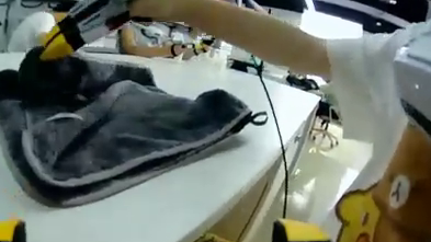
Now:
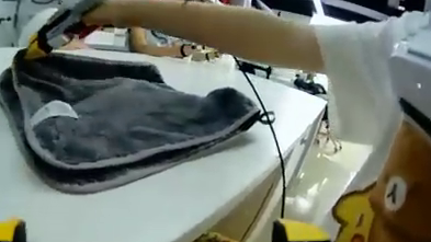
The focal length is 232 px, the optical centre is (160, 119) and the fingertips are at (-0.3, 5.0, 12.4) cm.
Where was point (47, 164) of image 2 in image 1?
[37, 178]
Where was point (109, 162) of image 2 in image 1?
[96, 176]
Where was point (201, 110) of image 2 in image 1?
[190, 113]
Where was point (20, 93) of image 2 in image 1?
[10, 102]
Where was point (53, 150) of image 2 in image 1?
[42, 163]
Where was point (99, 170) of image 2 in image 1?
[85, 185]
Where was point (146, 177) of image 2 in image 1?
[134, 187]
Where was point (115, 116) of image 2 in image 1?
[103, 123]
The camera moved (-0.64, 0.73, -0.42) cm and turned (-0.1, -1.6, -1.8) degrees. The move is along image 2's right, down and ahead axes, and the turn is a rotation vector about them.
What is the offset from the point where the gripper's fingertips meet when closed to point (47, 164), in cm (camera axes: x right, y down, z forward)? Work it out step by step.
Same point in image 1: (37, 178)
Lens distortion: too large to triangulate
Estimated depth: about 17.6 cm
Right of the camera: about -9.5 cm
Down from the camera: about 3.8 cm
From the fingertips = (right, down, depth) - fingertips = (-9.5, 3.8, 17.6) - (-0.3, 5.0, 12.4) = (-9.2, -1.2, 5.2) cm
Between the fingers? no
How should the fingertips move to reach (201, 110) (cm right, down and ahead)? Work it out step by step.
Same point in image 1: (190, 113)
Lens distortion: small
Corrected for the turn = (190, 113) rotated by (0.1, 1.6, 1.8) degrees = (197, 114)
Parallax in x = 197 - 201 = -4 px, too small to triangulate
Estimated depth: about 36.4 cm
Right of the camera = (x - centre x) * depth / focal length = (201 - 160) * 36.4 / 232 = 6.4 cm
Down from the camera = (y - centre y) * depth / focal length = (110 - 119) * 36.4 / 232 = -1.4 cm
From the fingertips = (right, down, depth) - fingertips = (6.4, -1.4, 36.4) - (-0.3, 5.0, 12.4) = (6.7, -6.4, 24.0) cm
Between the fingers? no
